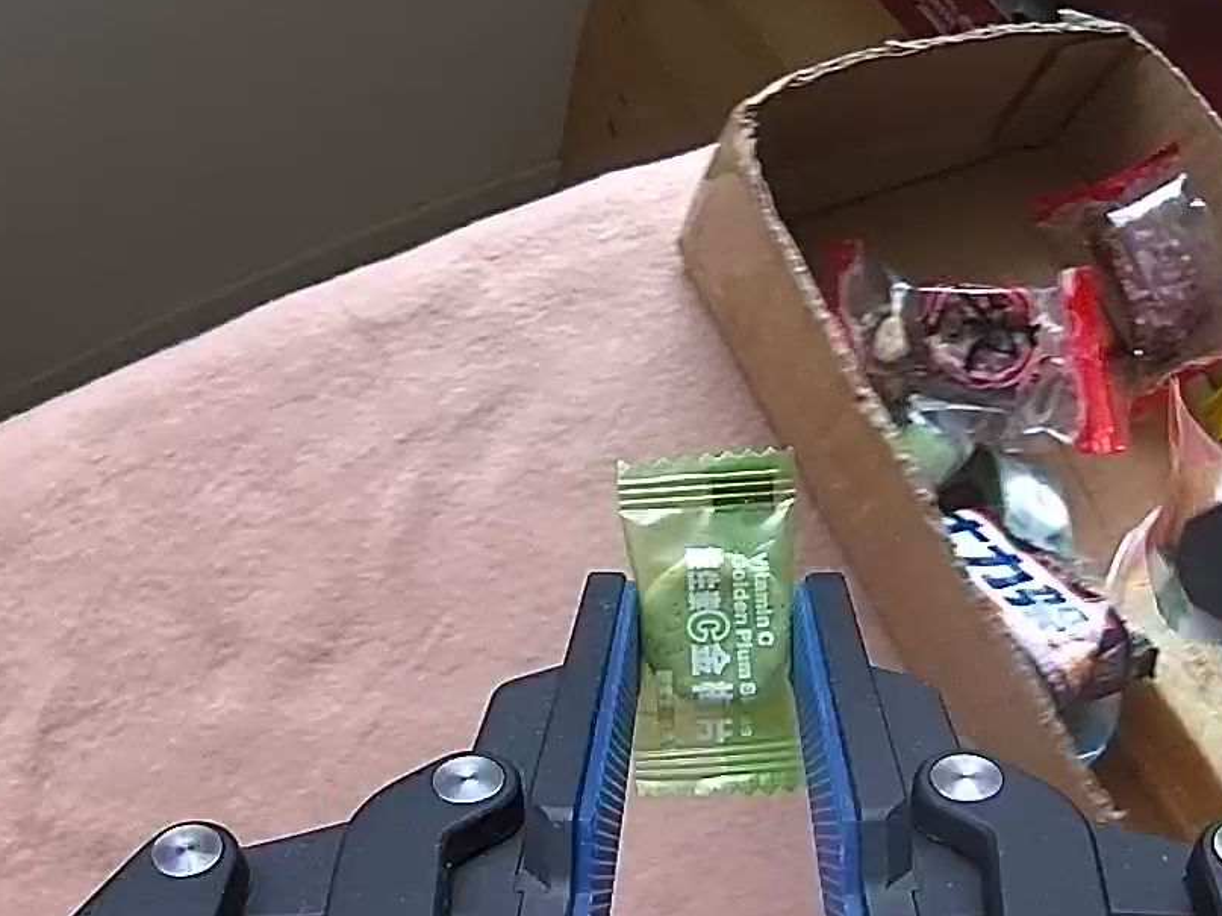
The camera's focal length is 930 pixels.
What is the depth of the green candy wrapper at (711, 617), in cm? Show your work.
Real size ≈ 4.7 cm
Edges: (705, 455), (718, 794)
Apparent size = √((718 - 705)² + (794 - 455)²) = 339 px
Depth = focal length · real size / apparent size = 930 · 4.7 / 339 = 12.9 cm
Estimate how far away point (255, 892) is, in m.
0.07
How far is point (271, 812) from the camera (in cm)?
17.1
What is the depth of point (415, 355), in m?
0.23
